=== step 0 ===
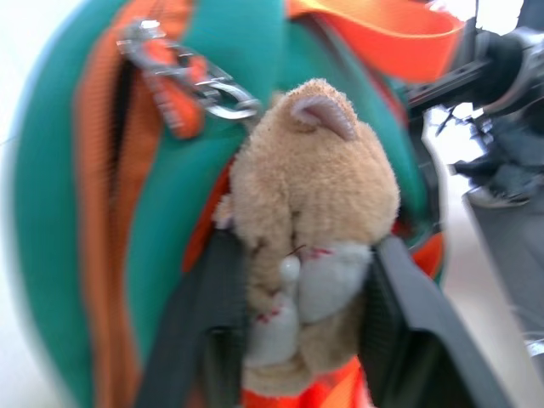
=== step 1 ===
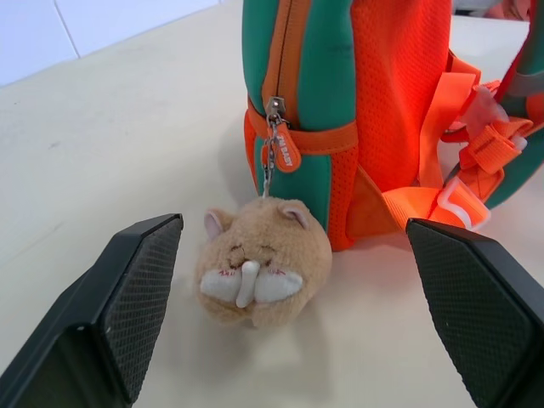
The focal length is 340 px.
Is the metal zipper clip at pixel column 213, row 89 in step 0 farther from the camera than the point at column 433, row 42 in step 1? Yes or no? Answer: no
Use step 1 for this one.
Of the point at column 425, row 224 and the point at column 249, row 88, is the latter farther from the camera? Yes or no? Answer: yes
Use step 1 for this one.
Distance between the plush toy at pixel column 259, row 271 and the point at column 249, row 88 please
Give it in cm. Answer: 9.5
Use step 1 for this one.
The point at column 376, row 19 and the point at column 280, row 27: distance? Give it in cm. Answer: 4.1
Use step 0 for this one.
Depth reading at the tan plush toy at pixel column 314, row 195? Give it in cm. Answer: 7.3
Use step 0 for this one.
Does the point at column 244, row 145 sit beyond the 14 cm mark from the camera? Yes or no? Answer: no
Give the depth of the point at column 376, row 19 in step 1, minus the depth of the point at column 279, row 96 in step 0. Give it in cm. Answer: 5.1
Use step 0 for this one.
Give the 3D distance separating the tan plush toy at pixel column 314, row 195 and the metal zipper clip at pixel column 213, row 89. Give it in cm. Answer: 3.8
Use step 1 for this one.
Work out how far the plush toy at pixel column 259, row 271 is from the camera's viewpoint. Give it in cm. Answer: 14.1
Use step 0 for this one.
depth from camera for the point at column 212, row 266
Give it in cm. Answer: 6.9
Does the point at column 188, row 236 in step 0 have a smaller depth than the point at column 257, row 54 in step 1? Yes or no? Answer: yes
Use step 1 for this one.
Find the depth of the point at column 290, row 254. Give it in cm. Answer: 14.5
